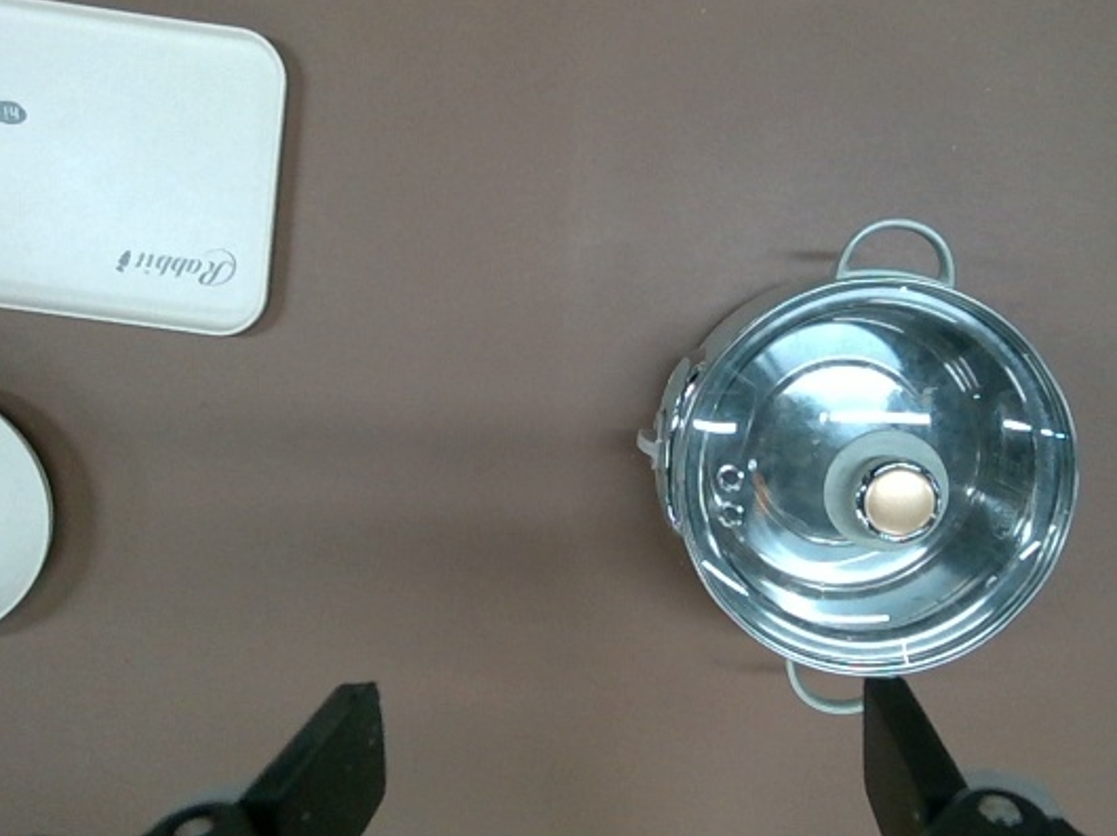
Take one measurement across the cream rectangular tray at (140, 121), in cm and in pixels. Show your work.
True size ~ 22.2 cm
Edges: (118, 320), (144, 15)
Apparent size = sqrt((144 - 118)**2 + (320 - 15)**2) = 306 px
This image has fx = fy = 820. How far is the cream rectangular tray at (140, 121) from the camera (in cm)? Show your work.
Distance from the camera = focal length * true size / apparent size = 820 * 22.2 / 306 = 59.5 cm
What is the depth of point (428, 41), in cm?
59.1
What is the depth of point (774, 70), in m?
0.59
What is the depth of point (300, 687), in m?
0.64
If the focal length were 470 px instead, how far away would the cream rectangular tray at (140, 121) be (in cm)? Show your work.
Distance from the camera = focal length * true size / apparent size = 470 * 22.2 / 306 = 34.1 cm
